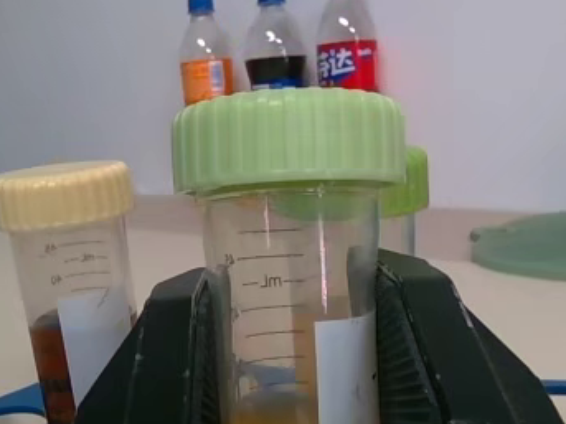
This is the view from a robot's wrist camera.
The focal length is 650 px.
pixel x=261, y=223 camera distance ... 8.4 centimeters
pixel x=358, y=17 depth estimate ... 65.6 centimeters
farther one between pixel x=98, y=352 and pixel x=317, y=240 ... Pixel x=98, y=352
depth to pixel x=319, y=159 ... 8.1 centimeters
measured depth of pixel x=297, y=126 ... 8.1 centimeters
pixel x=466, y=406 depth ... 6.5 centimeters
